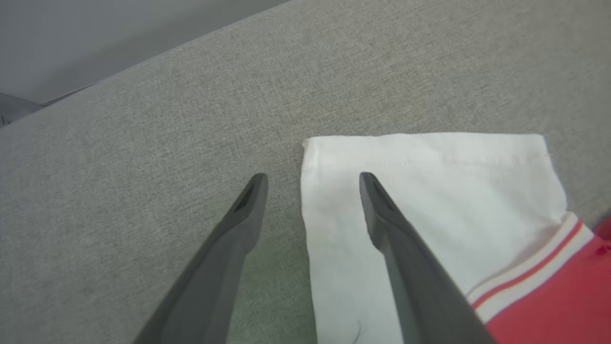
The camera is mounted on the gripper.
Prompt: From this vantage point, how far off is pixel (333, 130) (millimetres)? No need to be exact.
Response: 129 mm

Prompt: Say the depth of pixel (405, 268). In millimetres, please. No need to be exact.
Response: 65 mm

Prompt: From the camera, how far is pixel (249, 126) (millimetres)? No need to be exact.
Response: 131 mm

